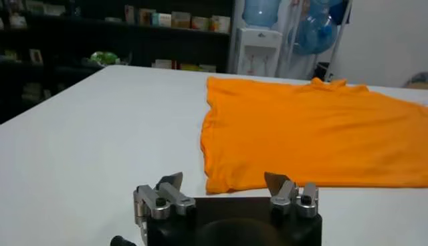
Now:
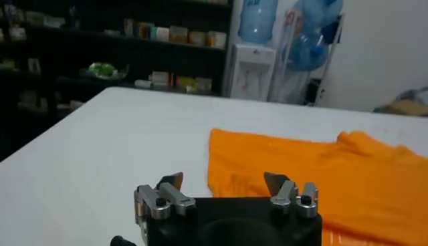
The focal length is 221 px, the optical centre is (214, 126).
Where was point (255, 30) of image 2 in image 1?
[260, 12]
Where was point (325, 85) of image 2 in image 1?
[333, 68]
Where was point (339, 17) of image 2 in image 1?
out of view
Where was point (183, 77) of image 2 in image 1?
[186, 64]
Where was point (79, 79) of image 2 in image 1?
[81, 69]
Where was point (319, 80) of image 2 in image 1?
[327, 64]
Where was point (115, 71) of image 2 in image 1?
[117, 59]
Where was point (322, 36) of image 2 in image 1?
[330, 16]
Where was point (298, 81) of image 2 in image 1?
[305, 67]
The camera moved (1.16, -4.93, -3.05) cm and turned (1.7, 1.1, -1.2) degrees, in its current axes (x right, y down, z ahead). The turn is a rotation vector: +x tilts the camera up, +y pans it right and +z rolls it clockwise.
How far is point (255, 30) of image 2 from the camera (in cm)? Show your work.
Match in image 1: (260, 12)
Lens distortion: small
Corrected for the turn = (260, 12) rotated by (-1.7, -1.1, 1.2) degrees = (257, 22)
Disparity in y = 22 - 30 = -8 px, too small to triangulate
Estimated depth ≈ 160.1 cm
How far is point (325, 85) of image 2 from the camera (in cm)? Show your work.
Match in image 1: (333, 68)
Lens distortion: small
Corrected for the turn = (333, 68) rotated by (-1.7, -1.1, 1.2) degrees = (328, 78)
Disparity in y = 78 - 85 = -7 px, too small to triangulate
Estimated depth ≈ 206.2 cm
